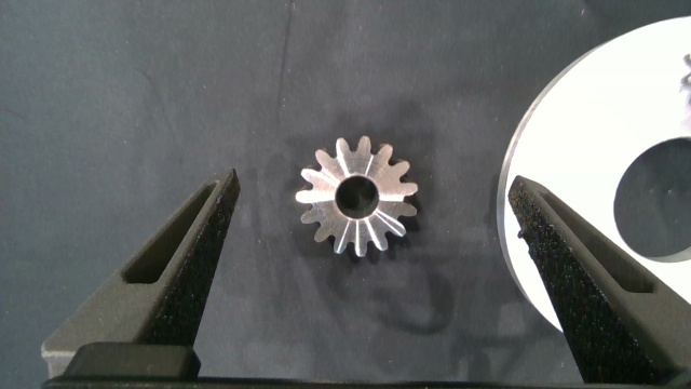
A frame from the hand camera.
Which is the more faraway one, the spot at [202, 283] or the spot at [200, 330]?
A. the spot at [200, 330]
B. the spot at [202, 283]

A

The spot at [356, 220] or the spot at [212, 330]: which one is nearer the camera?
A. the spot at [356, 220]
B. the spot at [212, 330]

A

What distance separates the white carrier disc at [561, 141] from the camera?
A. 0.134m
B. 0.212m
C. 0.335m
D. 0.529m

A

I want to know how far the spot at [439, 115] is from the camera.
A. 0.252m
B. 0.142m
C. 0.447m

B

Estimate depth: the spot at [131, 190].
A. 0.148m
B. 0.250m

A

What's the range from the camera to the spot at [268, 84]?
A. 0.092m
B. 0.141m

B

